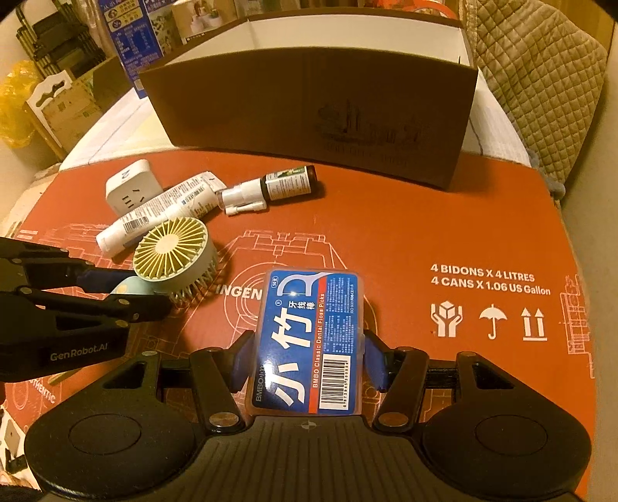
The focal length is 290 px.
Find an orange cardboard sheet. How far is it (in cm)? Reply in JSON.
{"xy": [473, 265], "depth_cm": 19.2}
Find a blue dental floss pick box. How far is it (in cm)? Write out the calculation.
Location: (309, 338)
Opposite edges: (256, 340), (363, 344)
Size in pixels = √((363 − 256)² + (344 − 340)²) = 107 px
Physical size ≈ 4.7 cm
Distance = focal length × physical size / size in pixels = 290 × 4.7 / 107 = 12.7 cm
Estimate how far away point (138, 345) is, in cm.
19.1
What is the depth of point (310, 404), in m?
0.108
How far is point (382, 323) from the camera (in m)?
0.180
